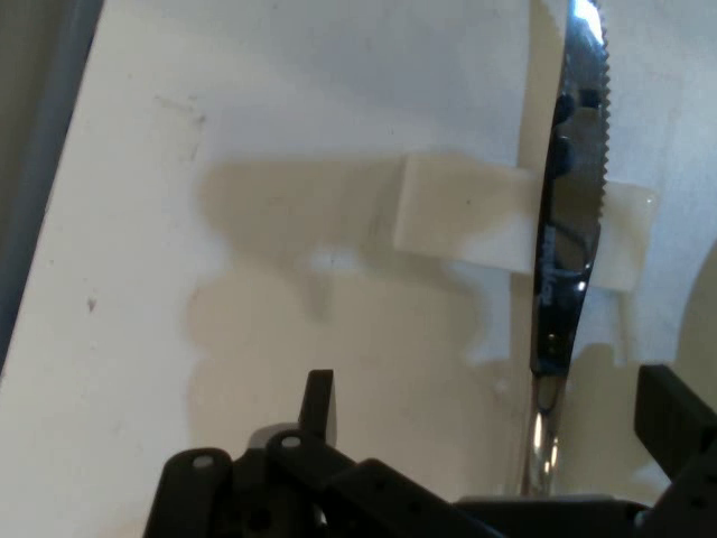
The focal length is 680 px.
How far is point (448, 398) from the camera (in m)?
0.232
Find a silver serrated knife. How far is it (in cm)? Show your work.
Position in the image: (573, 224)
Endpoints: (536, 244), (596, 252)
Size in the image = √((596 − 536)² + (252 − 244)²) = 61 px
Physical size ≈ 1.7 cm
Depth = focal length × physical size / size in the image = 680 × 1.7 / 61 = 19.0 cm
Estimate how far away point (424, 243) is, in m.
0.219
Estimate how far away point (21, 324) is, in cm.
25.6
